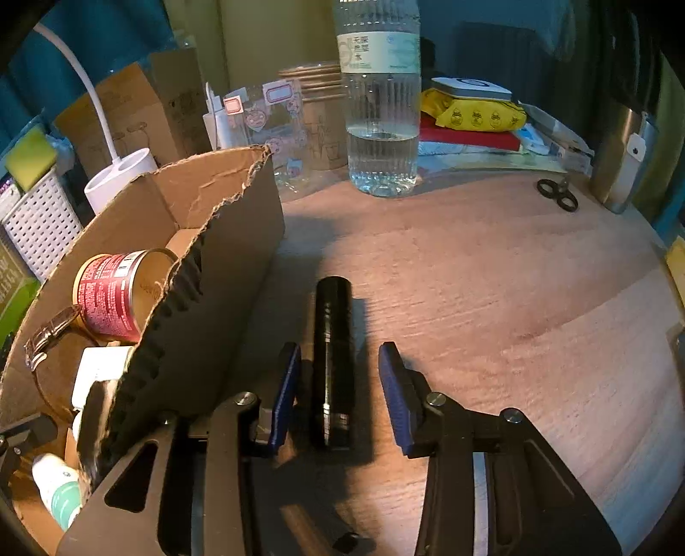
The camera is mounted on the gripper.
### How far apart, point to point, are the spot at 403,487 and the spot at 470,336?
Options: 12 centimeters | 9 centimeters
9 centimeters

### How far is the spot at 277,317 from where the picture was taken?
Options: 23 centimeters | 15 centimeters | 6 centimeters | 9 centimeters
15 centimeters

### What is the true 3D distance from the spot at 413,470 to the spot at 277,317?
Options: 5 centimeters | 43 centimeters | 11 centimeters | 22 centimeters
11 centimeters

### Identify the one closer to the camera: the spot at 413,470 or the spot at 470,336.
Options: the spot at 413,470 | the spot at 470,336
the spot at 413,470

### How far off is the spot at 403,487 from whoever took this picture?
Options: 9 centimeters | 18 centimeters
9 centimeters

### How far does the camera sit from the spot at 140,285?
Options: 5 centimeters | 10 centimeters | 2 centimeters | 3 centimeters
10 centimeters

### For this image, determine the depth of the spot at 473,425.
Options: 24 centimeters | 3 centimeters | 12 centimeters | 6 centimeters
6 centimeters

### Camera-to-spot at 472,170 range?
Options: 127 centimeters | 73 centimeters | 25 centimeters | 43 centimeters
25 centimeters

